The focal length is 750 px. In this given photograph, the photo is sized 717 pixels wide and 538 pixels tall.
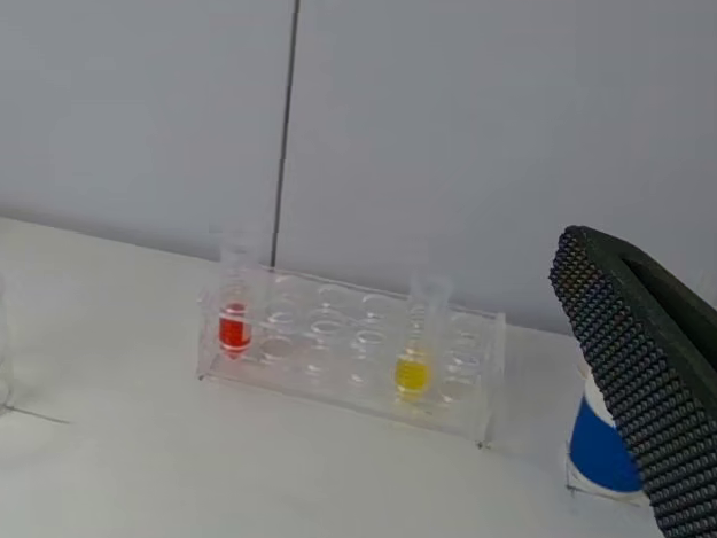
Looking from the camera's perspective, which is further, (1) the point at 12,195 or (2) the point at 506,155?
(1) the point at 12,195

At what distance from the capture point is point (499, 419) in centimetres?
63.2

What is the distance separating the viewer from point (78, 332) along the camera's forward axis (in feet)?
2.096

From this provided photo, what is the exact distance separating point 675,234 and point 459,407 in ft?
0.809

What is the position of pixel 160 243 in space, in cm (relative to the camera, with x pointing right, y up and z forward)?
(-21.6, 2.8, 78.6)

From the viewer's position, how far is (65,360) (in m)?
0.604

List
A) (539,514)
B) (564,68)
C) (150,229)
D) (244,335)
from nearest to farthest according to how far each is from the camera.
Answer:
(539,514)
(244,335)
(564,68)
(150,229)

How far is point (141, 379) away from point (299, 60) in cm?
30.9

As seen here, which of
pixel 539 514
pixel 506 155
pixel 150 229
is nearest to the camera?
pixel 539 514

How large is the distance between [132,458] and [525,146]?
0.418 m

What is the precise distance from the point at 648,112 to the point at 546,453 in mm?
283

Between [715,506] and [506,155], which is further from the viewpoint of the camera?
[506,155]

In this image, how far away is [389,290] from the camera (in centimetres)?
77.2

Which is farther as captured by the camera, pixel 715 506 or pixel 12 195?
pixel 12 195

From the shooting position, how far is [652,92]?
0.643 m

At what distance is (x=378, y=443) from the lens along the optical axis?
58.6cm

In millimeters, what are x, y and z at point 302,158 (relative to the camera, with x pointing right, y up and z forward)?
(-56, 104, 710)

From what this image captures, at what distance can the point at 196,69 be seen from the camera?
2.218ft

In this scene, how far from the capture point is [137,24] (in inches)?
26.03

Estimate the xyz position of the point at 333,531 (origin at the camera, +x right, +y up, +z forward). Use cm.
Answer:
(-1.9, -17.9, 51.0)

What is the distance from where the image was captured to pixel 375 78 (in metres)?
0.660

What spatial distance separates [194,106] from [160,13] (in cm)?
8.9

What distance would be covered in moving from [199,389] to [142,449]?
0.261ft
